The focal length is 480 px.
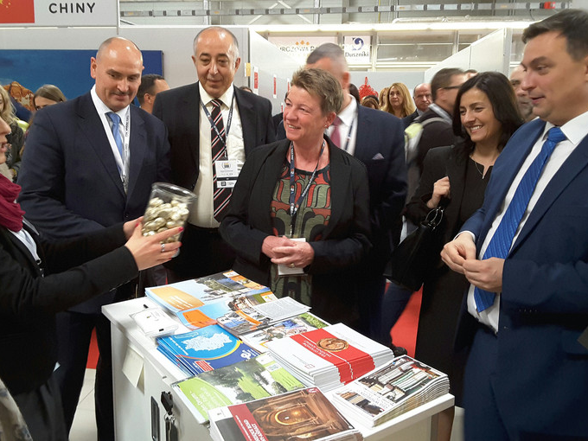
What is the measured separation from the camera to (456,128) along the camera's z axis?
2462 millimetres

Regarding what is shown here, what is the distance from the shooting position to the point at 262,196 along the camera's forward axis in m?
2.19

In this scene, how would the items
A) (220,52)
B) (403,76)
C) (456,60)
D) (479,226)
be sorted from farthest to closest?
(403,76) → (456,60) → (220,52) → (479,226)

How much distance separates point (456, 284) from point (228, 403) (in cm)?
136

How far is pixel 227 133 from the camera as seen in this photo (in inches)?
109

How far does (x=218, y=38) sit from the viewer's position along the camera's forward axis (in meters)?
2.76

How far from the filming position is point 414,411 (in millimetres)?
1314

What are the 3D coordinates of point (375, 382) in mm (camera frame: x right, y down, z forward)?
(229, 456, 1372)

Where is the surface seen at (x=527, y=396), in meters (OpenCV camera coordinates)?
(0.68, 0.51, 1.44)

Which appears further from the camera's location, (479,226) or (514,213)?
(479,226)

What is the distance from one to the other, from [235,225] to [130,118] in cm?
77

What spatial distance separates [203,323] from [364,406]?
2.34 ft

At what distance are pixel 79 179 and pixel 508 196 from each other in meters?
1.78

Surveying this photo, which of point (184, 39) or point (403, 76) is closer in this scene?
point (184, 39)

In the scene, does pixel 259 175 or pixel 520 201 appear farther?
pixel 259 175

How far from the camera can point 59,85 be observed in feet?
21.0

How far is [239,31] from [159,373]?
5.19 meters

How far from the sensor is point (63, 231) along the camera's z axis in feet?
6.85

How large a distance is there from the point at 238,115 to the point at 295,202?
0.91 m

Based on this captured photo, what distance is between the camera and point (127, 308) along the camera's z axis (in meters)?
1.95

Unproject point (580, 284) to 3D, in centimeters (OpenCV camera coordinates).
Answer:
(77, 17, 133)

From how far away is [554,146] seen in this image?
1.50 m

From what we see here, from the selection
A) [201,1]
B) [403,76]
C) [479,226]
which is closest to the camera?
[479,226]
